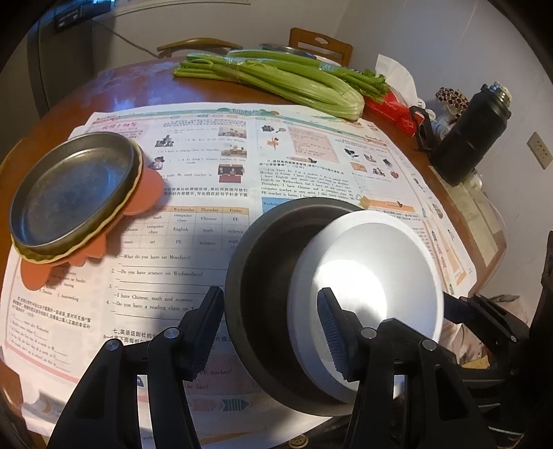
Which of the point at <355, 180> and the white bowl near <373, 276> is at the greater distance from the camera?
Answer: point at <355, 180>
Report the depth value at the dark bowl near <255, 294>. (Unit: cm) Leave out the unit.
Answer: 12.7
Report the depth value at the orange mat near <145, 193>. (Unit: cm) Leave out the unit.
Answer: 14.2
